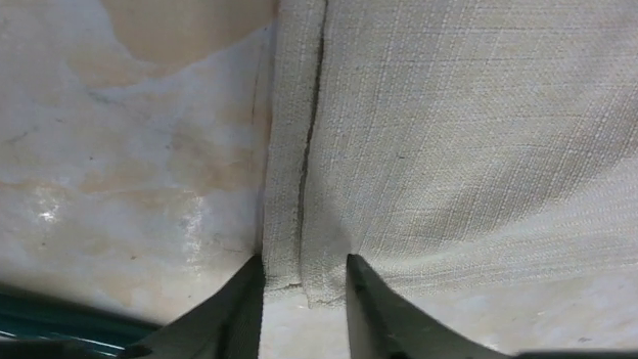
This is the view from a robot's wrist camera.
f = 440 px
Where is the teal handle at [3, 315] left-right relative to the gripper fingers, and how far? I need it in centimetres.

left by 9.2 cm

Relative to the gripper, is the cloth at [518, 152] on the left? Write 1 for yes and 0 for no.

0

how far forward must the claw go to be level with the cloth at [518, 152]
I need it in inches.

0.6 in

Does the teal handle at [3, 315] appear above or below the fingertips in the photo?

below

